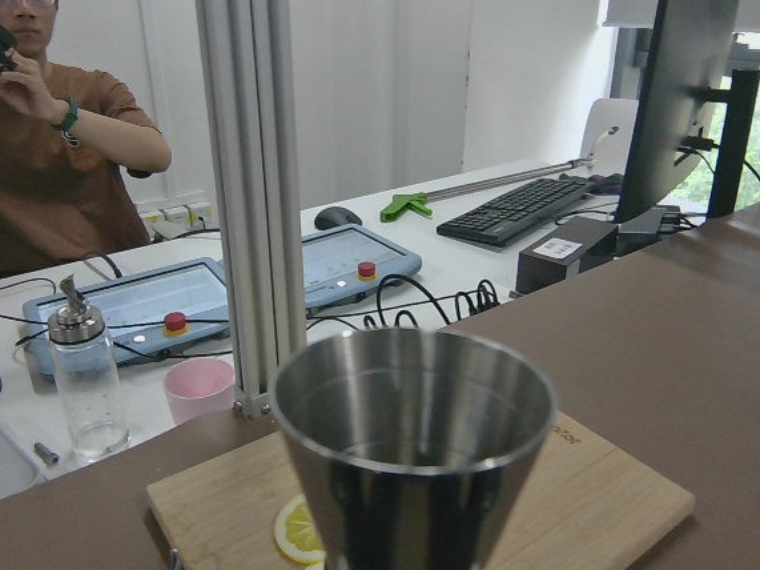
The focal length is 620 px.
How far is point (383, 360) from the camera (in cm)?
18.7
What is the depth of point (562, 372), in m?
0.62
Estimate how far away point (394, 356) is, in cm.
18.7
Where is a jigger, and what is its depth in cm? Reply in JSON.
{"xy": [415, 430], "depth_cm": 18.2}
